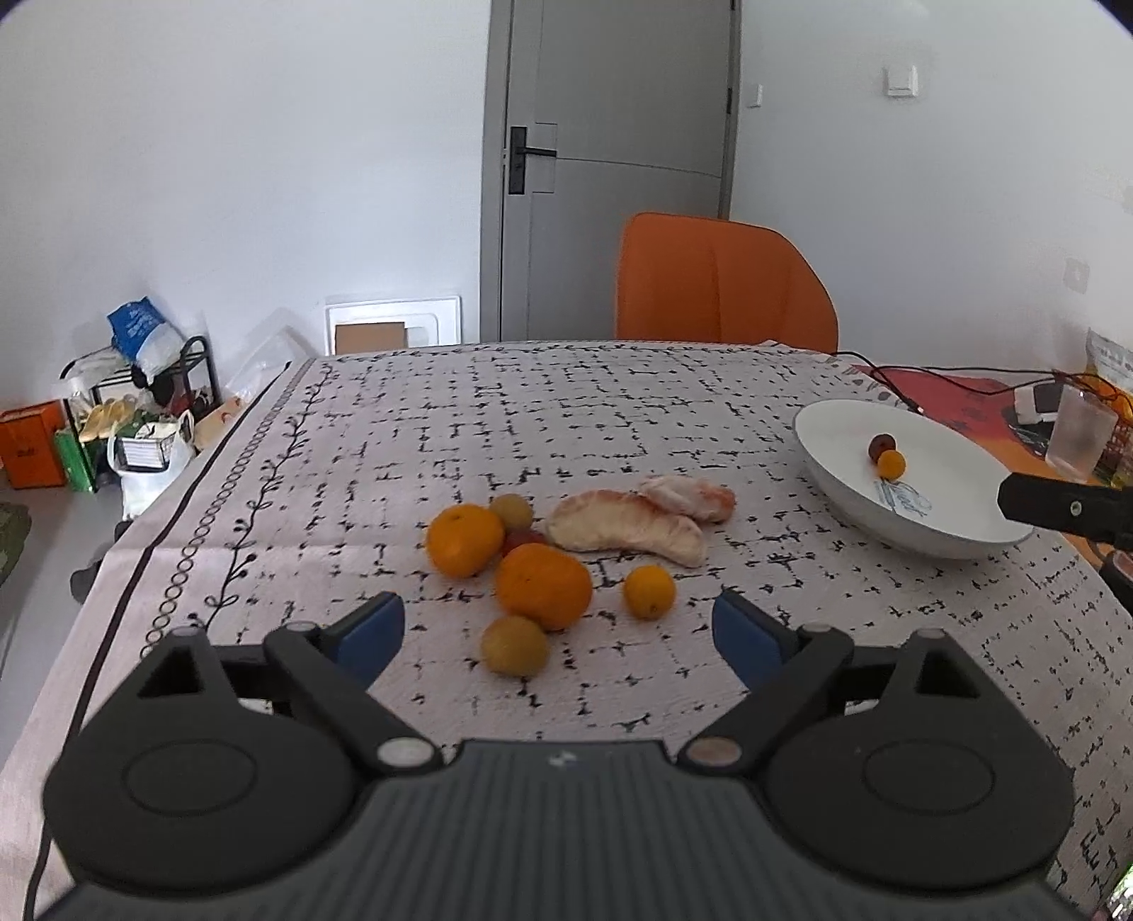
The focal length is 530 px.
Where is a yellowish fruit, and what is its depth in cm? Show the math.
Position in the image: (646, 589)
Edges: (649, 565), (649, 620)
Span in pixels = 620 - 565 = 55 px
Real span: about 2.5 cm
Depth = focal length * real span / span in pixels = 530 * 2.5 / 55 = 24.1 cm
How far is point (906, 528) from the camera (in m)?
0.255
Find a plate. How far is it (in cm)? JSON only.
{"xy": [942, 509], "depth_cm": 32.4}
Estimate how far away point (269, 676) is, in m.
0.083
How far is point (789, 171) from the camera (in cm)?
130.8
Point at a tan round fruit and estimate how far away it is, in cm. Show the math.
Position in the image: (513, 644)
Edges: (480, 644), (549, 648)
Span in pixels = sqrt((549 - 480)^2 + (648 - 644)^2) = 69 px
Real span: about 2.8 cm
Depth = focal length * real span / span in pixels = 530 * 2.8 / 69 = 21.5 cm
